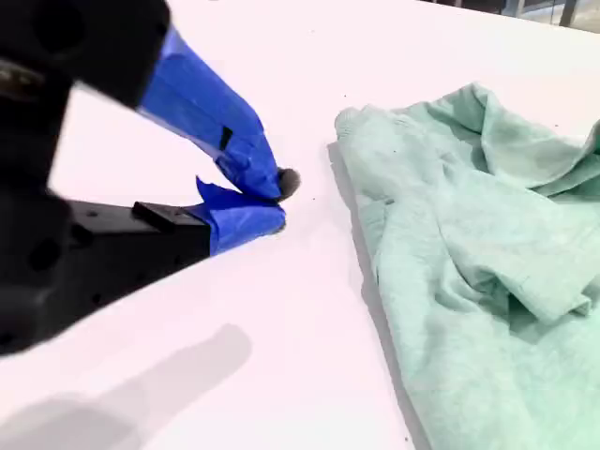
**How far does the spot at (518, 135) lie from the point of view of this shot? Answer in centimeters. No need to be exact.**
27

